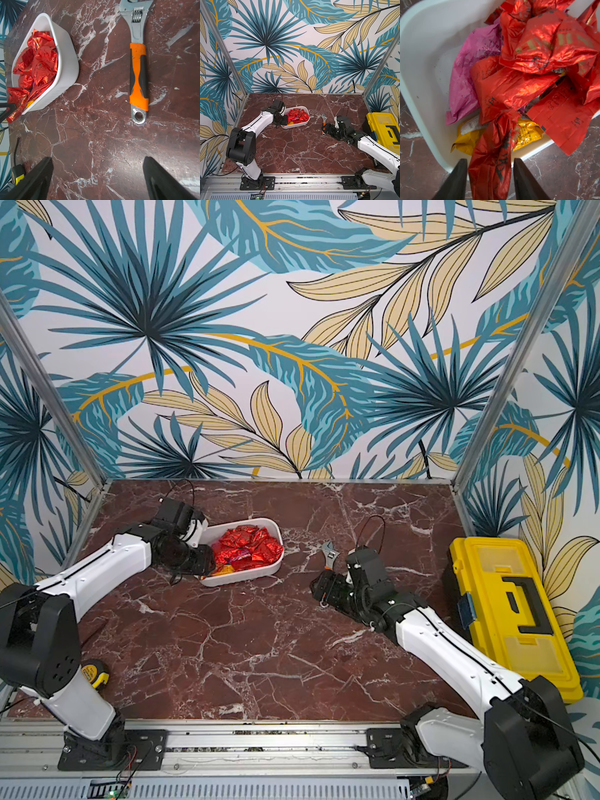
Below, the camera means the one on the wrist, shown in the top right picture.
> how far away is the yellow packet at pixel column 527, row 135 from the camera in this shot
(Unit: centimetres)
12.5 cm
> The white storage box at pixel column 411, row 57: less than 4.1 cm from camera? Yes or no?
No
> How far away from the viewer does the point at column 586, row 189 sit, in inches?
9.7 in
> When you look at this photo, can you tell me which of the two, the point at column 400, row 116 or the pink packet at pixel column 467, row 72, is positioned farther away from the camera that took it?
The point at column 400, row 116
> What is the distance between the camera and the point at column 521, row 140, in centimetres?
12.3 cm
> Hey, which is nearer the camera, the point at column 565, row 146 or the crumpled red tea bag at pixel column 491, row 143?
The crumpled red tea bag at pixel column 491, row 143
